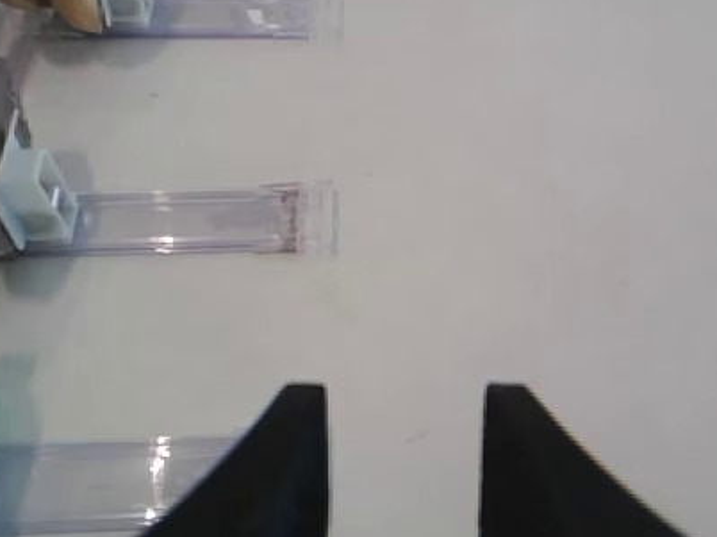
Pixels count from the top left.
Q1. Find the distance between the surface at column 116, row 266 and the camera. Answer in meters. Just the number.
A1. 0.360

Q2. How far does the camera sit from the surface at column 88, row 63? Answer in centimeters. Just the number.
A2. 43.1

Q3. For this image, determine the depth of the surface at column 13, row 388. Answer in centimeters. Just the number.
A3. 33.0

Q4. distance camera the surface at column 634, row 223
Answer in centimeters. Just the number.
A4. 37.4

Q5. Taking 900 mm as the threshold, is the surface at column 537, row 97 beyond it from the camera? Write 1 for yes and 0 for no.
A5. 0

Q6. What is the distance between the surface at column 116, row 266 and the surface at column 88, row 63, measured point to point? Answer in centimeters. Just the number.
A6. 12.6

